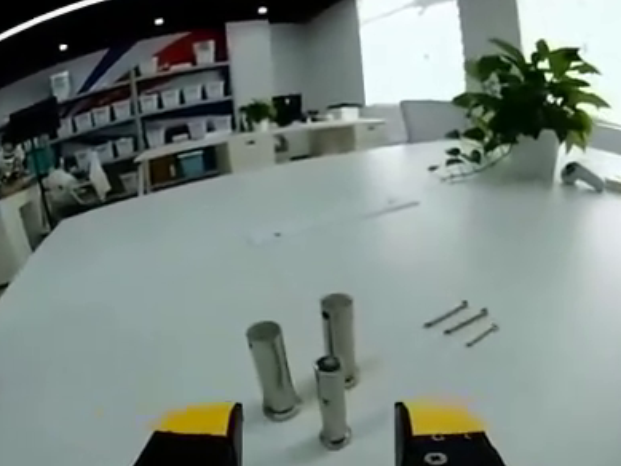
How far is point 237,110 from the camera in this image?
4.798 meters

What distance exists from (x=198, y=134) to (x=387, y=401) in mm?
5026

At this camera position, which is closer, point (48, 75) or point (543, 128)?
point (543, 128)

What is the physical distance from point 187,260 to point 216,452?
38.6cm

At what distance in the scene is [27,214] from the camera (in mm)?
2571

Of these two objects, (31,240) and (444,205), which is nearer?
(444,205)

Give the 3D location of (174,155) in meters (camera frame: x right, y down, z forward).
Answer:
(-1.875, -1.098, 4.365)

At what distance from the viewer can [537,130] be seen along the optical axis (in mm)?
612

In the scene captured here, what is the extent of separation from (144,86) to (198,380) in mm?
5280

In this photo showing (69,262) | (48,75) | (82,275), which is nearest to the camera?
(82,275)

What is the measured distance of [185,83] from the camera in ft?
14.920

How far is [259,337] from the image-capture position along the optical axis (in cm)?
17.0

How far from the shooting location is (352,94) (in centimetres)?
457.5

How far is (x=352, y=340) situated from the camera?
0.657 feet

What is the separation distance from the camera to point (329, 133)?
3.707 meters

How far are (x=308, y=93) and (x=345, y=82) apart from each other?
121.5cm

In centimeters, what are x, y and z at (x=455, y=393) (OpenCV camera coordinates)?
(9.5, 10.3, 18.8)

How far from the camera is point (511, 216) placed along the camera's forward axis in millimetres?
479

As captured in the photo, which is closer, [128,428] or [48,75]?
[128,428]

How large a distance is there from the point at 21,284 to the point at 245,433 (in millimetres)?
510

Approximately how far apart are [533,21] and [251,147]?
2595mm

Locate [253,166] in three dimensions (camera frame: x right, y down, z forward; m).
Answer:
(-0.486, -0.567, 2.819)

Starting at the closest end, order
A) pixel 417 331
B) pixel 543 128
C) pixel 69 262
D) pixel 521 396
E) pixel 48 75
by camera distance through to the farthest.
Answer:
1. pixel 521 396
2. pixel 417 331
3. pixel 69 262
4. pixel 543 128
5. pixel 48 75
